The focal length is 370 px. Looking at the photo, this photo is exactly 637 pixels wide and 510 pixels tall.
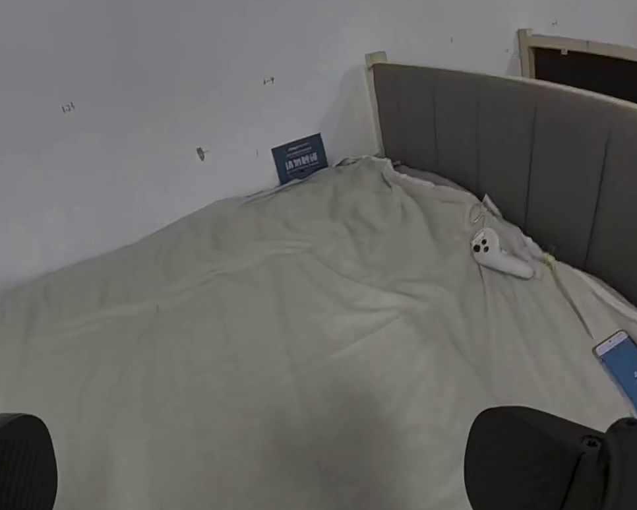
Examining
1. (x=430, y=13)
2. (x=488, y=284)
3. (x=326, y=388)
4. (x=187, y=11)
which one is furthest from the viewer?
(x=430, y=13)

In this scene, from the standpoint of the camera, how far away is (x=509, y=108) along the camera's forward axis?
62.1 cm

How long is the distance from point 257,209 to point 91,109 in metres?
0.585

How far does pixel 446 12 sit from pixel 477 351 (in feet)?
4.046

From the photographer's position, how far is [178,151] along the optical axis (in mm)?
1061

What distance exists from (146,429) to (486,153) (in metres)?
0.817

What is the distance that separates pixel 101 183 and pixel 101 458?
0.844m

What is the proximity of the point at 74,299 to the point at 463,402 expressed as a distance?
0.918 m

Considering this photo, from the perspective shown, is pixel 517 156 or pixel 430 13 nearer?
pixel 517 156

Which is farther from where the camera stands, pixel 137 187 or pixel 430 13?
pixel 430 13

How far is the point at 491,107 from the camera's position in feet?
2.187

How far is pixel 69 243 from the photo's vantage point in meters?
1.044

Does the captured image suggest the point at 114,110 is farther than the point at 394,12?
No

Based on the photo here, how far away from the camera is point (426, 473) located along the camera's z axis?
0.402m

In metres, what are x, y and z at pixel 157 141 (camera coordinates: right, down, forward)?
(-0.482, -0.342, 1.022)

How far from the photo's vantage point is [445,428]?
0.444 metres

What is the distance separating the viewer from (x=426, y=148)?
94.6 cm

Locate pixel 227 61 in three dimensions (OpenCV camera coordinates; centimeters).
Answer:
(-25.8, -57.7, 99.2)

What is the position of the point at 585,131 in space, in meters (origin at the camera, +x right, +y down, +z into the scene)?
(0.429, -0.181, 0.480)

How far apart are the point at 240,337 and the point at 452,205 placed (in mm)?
538

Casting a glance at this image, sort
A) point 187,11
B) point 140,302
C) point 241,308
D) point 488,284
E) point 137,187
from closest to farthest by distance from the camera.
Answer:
point 488,284, point 241,308, point 140,302, point 187,11, point 137,187

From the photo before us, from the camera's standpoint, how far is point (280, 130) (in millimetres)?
1158

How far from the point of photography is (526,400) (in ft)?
1.447
